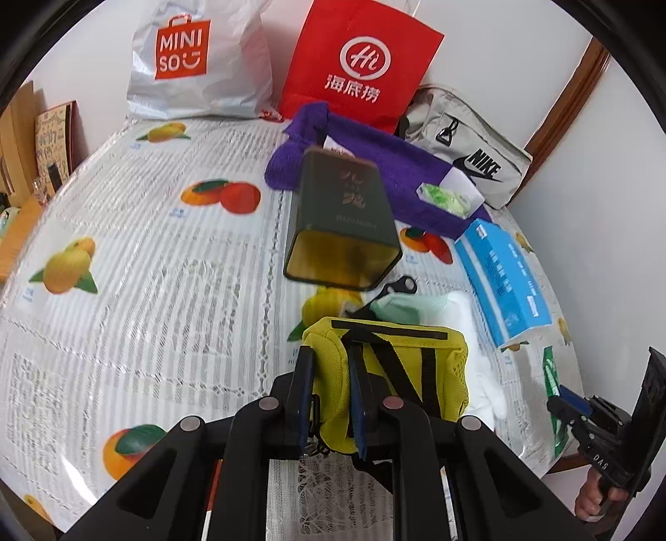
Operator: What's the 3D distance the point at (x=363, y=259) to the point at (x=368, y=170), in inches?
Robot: 3.9 inches
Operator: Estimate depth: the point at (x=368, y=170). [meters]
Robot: 0.222 meters
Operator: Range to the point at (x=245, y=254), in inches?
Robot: 8.0 inches
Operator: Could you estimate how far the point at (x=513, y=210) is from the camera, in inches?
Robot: 25.9 inches
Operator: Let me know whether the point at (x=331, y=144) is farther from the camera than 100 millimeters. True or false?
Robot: true
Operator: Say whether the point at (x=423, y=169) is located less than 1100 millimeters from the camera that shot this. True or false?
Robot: true
